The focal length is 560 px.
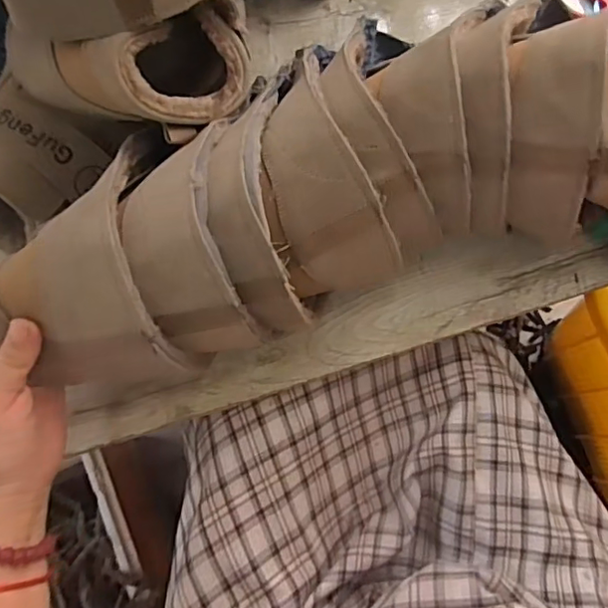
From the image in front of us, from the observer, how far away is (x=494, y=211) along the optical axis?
0.392 metres

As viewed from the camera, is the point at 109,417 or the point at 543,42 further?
the point at 109,417

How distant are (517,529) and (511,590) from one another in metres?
0.047

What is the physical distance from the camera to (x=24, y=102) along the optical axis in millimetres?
412

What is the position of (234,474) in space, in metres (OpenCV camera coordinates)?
(-0.048, 0.120, 0.465)

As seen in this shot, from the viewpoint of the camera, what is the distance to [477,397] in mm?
479

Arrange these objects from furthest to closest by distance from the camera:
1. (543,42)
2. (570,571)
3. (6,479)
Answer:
(570,571)
(6,479)
(543,42)

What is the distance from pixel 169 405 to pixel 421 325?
0.204 m

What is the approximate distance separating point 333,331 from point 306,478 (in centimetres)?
11.4

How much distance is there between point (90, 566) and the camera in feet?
2.651

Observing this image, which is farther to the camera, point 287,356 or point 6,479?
point 287,356

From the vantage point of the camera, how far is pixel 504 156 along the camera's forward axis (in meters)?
0.356

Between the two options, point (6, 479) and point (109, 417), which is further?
point (109, 417)

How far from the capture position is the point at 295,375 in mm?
464

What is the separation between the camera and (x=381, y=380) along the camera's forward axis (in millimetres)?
507

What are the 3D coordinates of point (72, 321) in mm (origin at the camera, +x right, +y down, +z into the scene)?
(-134, 6, 358)

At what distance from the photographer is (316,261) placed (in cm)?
37.8

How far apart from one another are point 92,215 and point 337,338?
0.696 feet

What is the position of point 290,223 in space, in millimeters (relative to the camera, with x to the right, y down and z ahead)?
(-8, -53, 359)

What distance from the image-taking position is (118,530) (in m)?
0.804

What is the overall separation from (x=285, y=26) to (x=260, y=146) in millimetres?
270

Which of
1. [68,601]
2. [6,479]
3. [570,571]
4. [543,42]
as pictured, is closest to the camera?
[543,42]

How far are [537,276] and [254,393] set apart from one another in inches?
9.89
